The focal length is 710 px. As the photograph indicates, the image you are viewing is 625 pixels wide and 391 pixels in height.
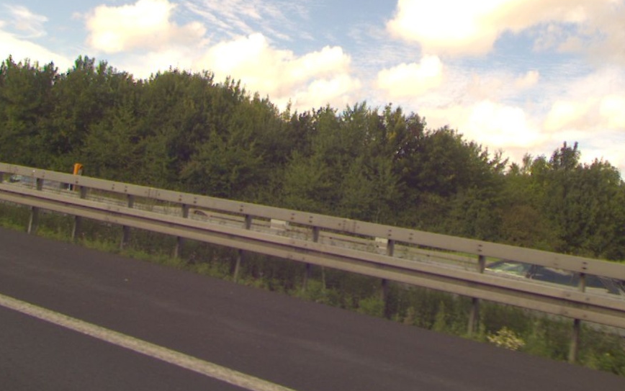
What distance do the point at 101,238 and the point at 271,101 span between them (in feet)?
213

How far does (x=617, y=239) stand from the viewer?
59.5 m

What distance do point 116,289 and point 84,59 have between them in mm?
72200

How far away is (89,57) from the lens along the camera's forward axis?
250ft

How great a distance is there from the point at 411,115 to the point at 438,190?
258 inches

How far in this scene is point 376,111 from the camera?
61.4 metres

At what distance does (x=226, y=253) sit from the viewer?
41.1ft

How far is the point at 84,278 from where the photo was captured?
888 centimetres

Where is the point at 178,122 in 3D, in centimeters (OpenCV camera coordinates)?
(-1188, -628, 6330)

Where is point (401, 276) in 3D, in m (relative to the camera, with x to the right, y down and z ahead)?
(1.21, 1.05, 9.58)

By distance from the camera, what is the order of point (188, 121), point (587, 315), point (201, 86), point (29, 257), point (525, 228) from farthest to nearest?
point (201, 86) > point (188, 121) > point (525, 228) > point (29, 257) > point (587, 315)

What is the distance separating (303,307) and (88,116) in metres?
62.9

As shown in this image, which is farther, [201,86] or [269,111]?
[269,111]

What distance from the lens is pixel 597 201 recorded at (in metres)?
57.8

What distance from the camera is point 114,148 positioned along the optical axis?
2485 inches

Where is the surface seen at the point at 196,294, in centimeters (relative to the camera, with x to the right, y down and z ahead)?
(-144, 117, 881)

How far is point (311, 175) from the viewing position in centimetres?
5687

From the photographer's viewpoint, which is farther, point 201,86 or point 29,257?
point 201,86

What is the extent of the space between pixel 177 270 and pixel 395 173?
158 ft

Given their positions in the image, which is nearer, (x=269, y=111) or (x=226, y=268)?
(x=226, y=268)

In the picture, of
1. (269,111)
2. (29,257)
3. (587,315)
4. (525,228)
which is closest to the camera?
(587,315)

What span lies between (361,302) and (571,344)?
9.43 ft

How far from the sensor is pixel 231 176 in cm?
5900
